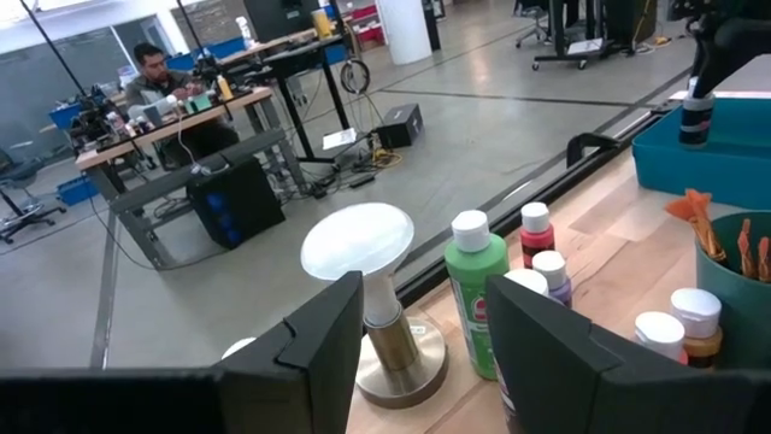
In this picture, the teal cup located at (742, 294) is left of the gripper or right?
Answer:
right
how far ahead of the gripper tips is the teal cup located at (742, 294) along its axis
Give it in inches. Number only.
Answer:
4.6
